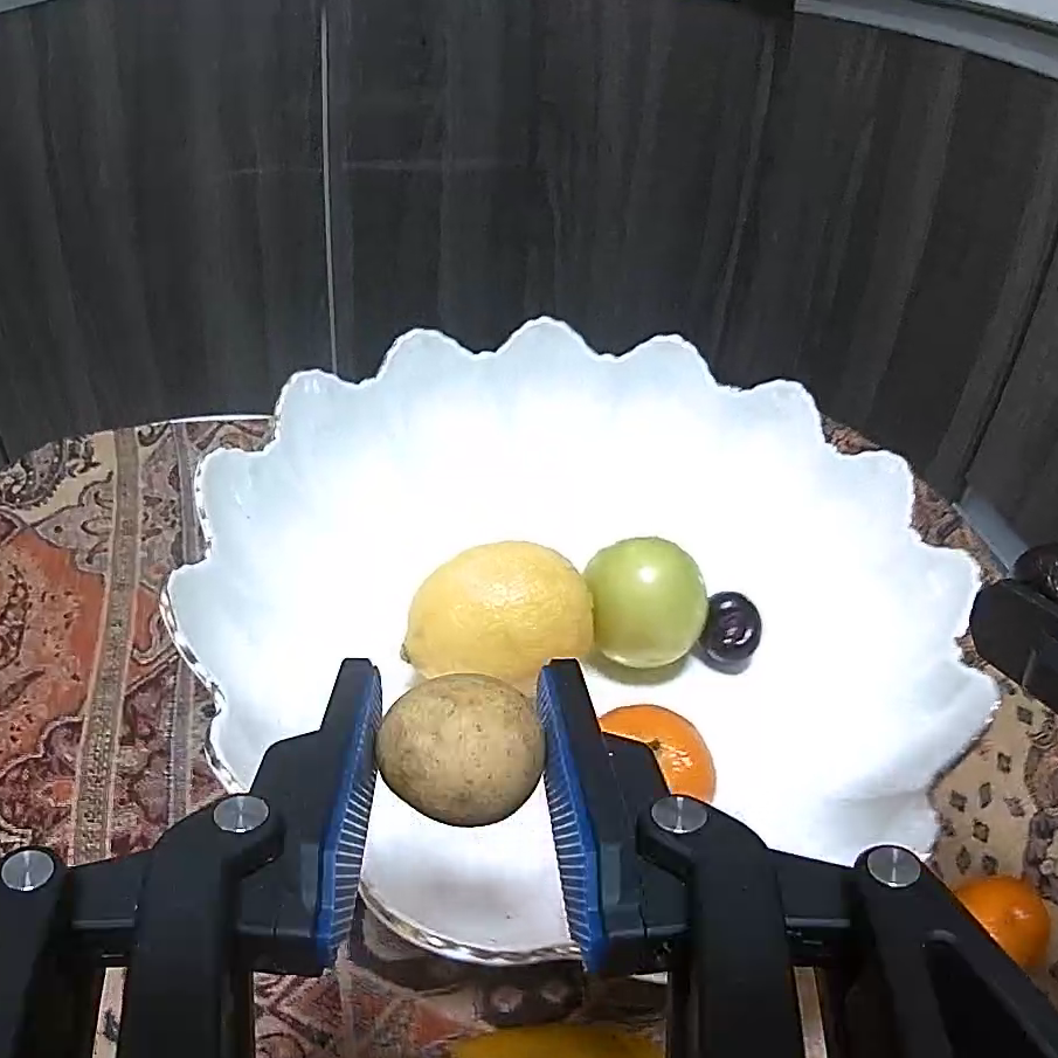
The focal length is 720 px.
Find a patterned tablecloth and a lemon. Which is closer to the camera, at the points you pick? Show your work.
Patterned tablecloth: at (0, 640), depth ≈ 25.4 cm
Lemon: at (499, 607), depth ≈ 21.7 cm
Compare the depths: 21.7 < 25.4
Answer: lemon
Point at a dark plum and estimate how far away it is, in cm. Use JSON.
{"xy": [733, 628], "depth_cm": 24.9}
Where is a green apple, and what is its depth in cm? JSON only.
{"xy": [645, 601], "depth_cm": 23.7}
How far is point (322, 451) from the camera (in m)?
0.291
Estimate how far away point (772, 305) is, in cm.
67.2
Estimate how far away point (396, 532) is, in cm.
30.3
